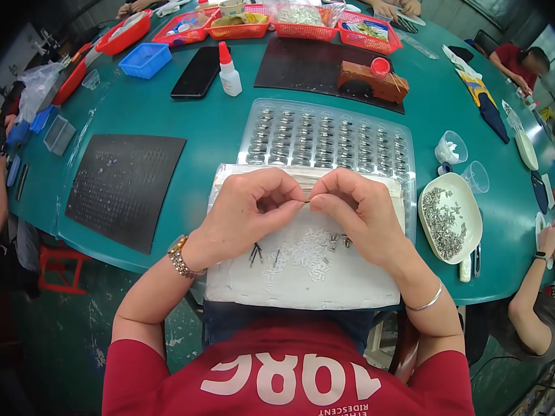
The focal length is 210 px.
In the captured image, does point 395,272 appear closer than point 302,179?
Yes

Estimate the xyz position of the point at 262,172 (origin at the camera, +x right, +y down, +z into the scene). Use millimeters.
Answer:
(-15, -34, 208)

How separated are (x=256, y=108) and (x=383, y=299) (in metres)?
0.338

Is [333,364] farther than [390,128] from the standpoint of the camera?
No

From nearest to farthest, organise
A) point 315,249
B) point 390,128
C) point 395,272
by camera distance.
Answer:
point 395,272 < point 315,249 < point 390,128

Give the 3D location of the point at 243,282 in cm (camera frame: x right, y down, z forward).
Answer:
(-4.2, 8.9, 24.5)

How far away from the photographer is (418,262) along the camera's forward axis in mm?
199

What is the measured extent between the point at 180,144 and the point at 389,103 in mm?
401

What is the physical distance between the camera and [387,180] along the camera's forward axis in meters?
0.271

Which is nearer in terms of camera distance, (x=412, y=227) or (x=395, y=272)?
(x=395, y=272)

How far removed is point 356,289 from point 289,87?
1.174 ft

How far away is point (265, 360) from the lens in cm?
21.1

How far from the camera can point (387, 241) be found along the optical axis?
0.631 ft

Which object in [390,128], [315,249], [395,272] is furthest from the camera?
[390,128]

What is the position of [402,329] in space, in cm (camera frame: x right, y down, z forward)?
(23.9, 23.1, 30.8)

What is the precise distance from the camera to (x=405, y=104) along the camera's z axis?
35.0 centimetres

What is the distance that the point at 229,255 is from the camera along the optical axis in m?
0.209

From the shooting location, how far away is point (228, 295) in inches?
9.56

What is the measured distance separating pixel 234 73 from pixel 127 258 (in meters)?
0.356

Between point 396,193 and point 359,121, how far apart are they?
0.428 ft

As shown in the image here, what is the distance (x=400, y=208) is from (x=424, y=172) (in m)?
0.138

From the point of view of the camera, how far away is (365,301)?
0.769 ft

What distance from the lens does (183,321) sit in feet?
3.102
